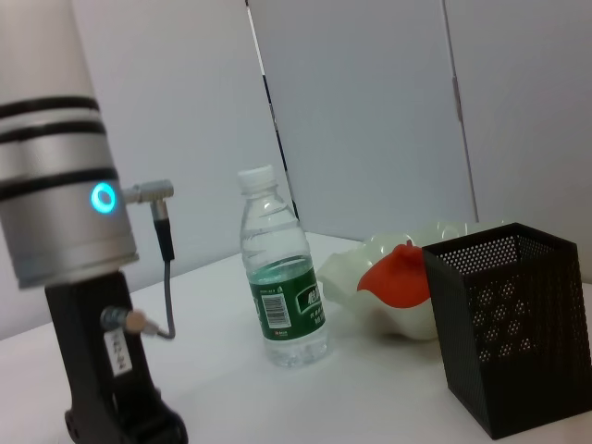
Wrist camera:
For this image, determine the depth of the spot at column 231, row 334. [mm] Leave out the unit. Answer: 607
Can you tell how much farther the camera is from the spot at column 217, row 93 than from the spot at column 94, row 124 (mm)? Leave out the unit. Answer: 586
Please report the distance between the lens and the spot at column 187, row 321. [mm] Leave out the unit. Answer: 677
what depth is the spot at column 302, row 376 at
[mm] Leave out the unit. Answer: 483
depth from camera for the spot at column 406, row 345
[mm] Leave out the unit. Answer: 494
What distance separates the spot at column 489, row 105 from the camera (mm)? Leave out the unit. Answer: 574
Based on this photo, what's the distance between the spot at column 94, row 124 and the spot at column 489, row 105 (mm)? Leave out the unit. Answer: 407
